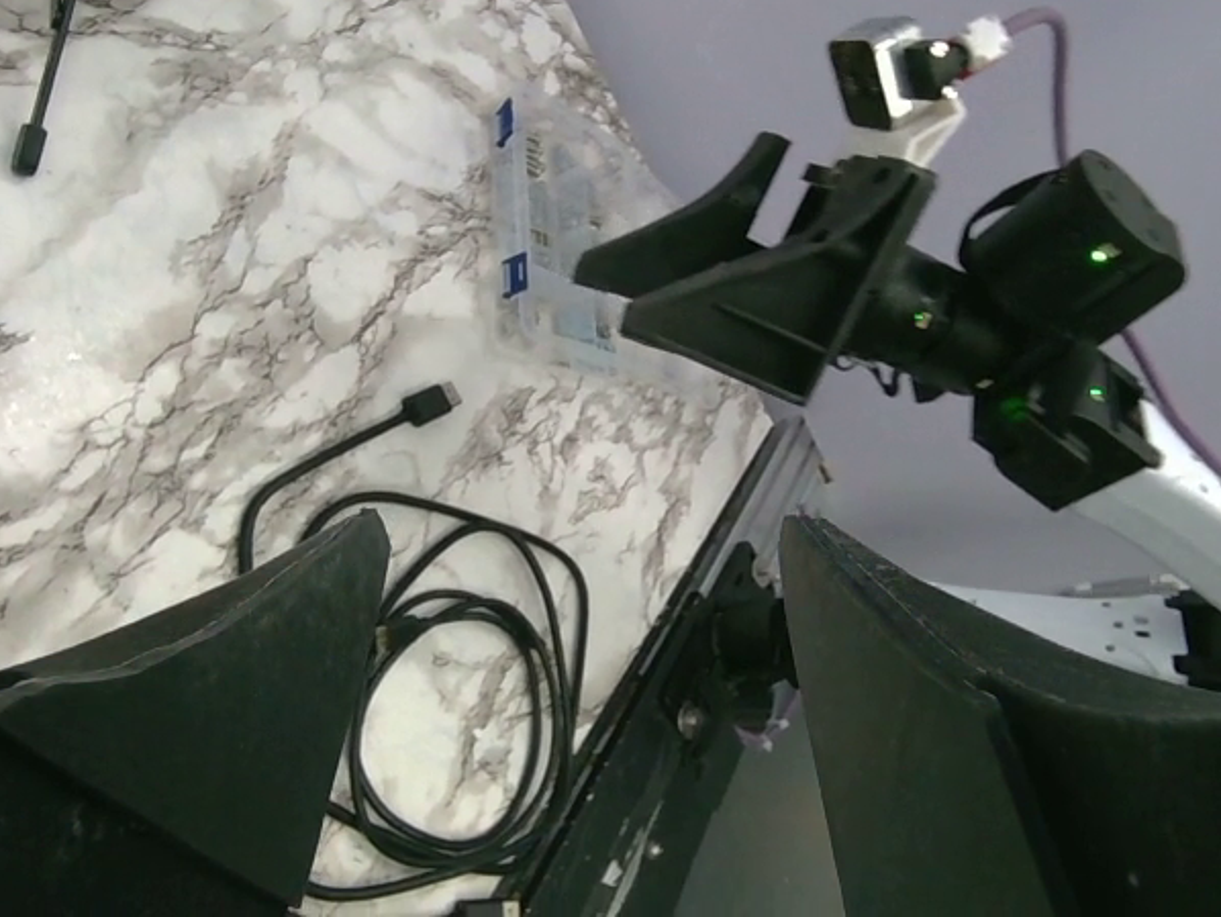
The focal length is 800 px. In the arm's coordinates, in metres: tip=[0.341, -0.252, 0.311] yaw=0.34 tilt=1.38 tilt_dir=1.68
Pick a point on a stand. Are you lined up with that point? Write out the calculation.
Stand: pixel (33, 135)
Spot straight below the gripper: (68, 666)
Offset right in the image ~ -0.070 m
Offset up in the image ~ 0.213 m
Image right, in the arm's axes = (cos(yaw), sin(yaw)) = (cos(0.34), sin(0.34)) = (0.943, 0.333)
Image up, in the arm's axes = (-sin(yaw), cos(yaw)) = (-0.333, 0.943)
Move = offset right * image right + offset up * image up = -0.070 * (0.943, 0.333) + 0.213 * (-0.333, 0.943) = (-0.137, 0.178) m
Target = tip + move = (0.341, -0.252) + (-0.137, 0.178) = (0.204, -0.074) m
Length of the move = sqrt((-0.137)**2 + 0.178**2) = 0.225 m
Lined up (within 0.02 m)? 0.225 >= 0.02, so no
